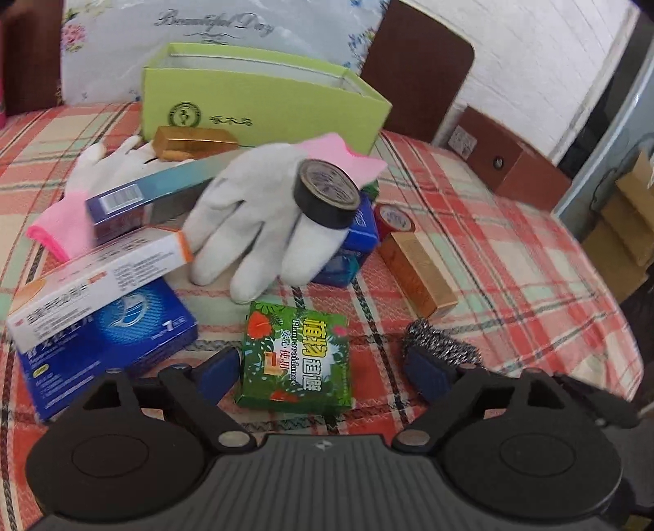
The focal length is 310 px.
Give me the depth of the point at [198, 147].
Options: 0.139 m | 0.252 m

0.252 m

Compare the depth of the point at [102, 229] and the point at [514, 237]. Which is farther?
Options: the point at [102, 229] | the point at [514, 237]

the point at [514, 237]

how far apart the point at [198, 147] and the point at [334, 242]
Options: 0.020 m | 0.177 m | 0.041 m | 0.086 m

0.177 m

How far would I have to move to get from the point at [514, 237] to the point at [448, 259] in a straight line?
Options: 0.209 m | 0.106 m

0.209 m

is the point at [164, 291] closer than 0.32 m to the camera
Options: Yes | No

Yes

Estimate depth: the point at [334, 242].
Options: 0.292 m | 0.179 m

0.179 m

